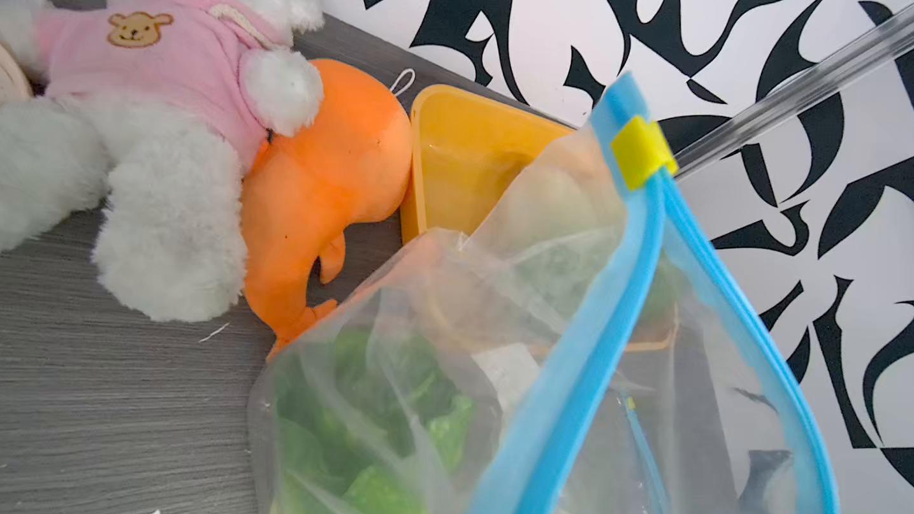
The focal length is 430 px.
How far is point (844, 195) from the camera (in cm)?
59.2
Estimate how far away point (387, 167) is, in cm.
34.1
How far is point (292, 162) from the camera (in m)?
0.307
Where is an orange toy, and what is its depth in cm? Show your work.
Location: (328, 163)
Endpoints: (254, 311), (382, 85)
Span in the image = √((382 − 254)² + (311 − 85)²) = 260 px
Actual span ≈ 19.1 cm
Distance from the camera = focal length × actual span ÷ span in the image = 430 × 19.1 ÷ 260 = 31.6 cm
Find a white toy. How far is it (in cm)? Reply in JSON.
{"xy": [153, 157], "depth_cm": 23.9}
